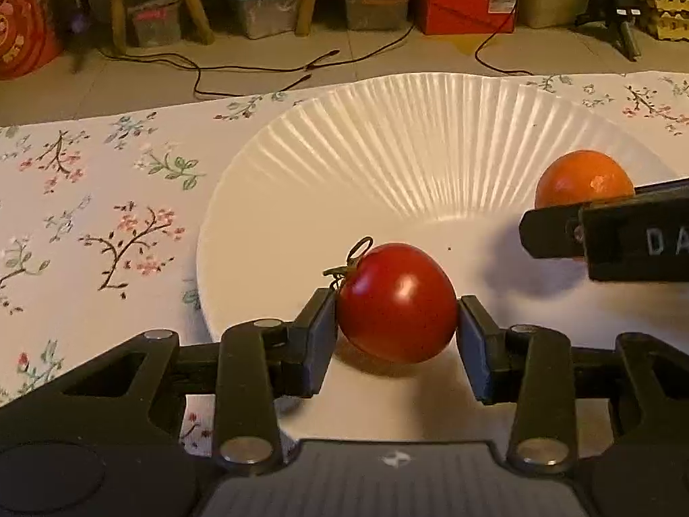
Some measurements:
- Using the wrist camera's axes, express the position of the cloth at (40, 213) relative to the tomato at (398, 301) as left/right, up/down and forward/back distances.
- Left by 19.7 cm / up by 1.7 cm / forward by 9.1 cm.
- When the plate at (383, 138) is moved to the cloth at (40, 213), does it go right or left in the photo?
- Left.
- Suppose the fingers open to 8 cm. Is the tomato at (398, 301) narrow enough to slip between them? Return a boolean.
- True
- Up or down in the image: which way must the plate at (383, 138) move to reach the tomato at (398, 301)?
- Down.
- hey, quick one: if someone slid the plate at (383, 138) over to the tomato at (398, 301), would it be getting closer to the camera or farther from it?
- Closer.
